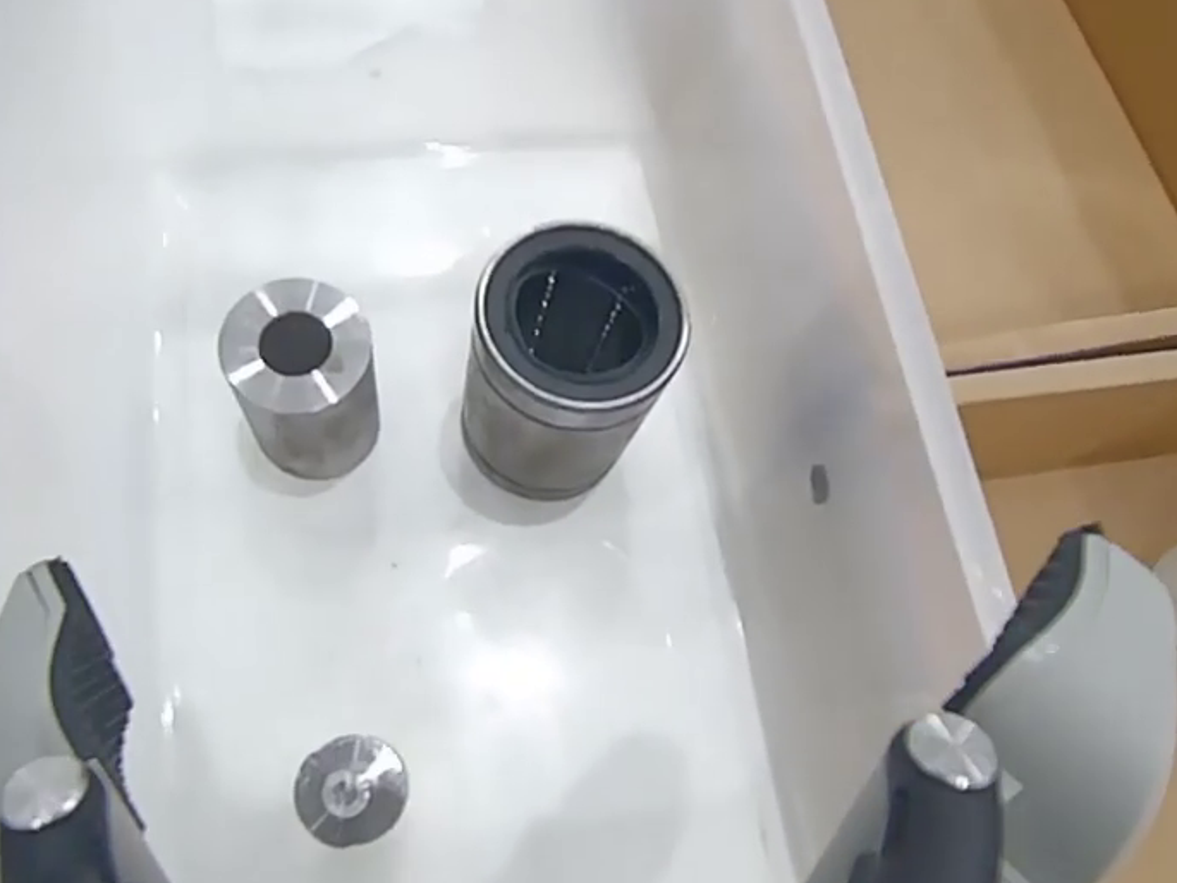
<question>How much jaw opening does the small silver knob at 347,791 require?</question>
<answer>~2.6 cm.</answer>
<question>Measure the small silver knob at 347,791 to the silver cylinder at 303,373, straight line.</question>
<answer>~9.9 cm.</answer>
